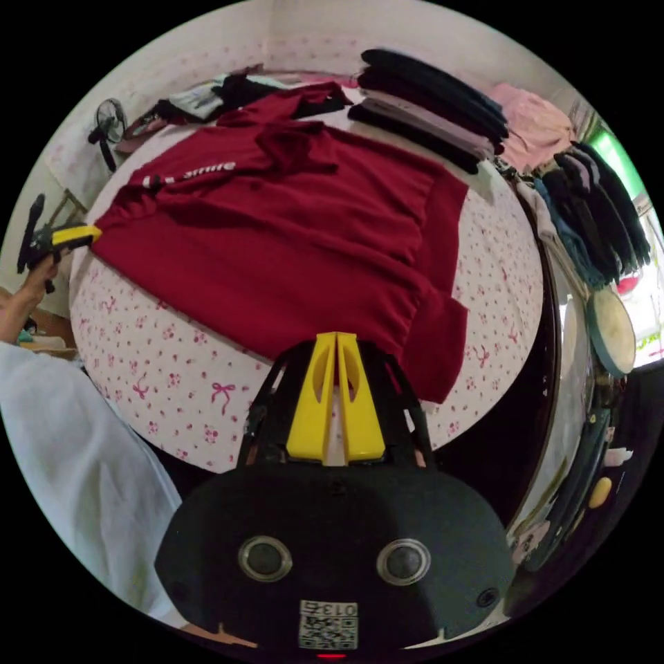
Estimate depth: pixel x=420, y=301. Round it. About 8 inches
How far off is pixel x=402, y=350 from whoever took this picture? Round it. About 7 inches
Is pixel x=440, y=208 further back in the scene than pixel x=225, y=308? Yes
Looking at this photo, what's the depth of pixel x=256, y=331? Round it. About 7 inches
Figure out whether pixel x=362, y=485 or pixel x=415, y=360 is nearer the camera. Pixel x=362, y=485
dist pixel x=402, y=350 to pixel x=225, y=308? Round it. About 7 inches
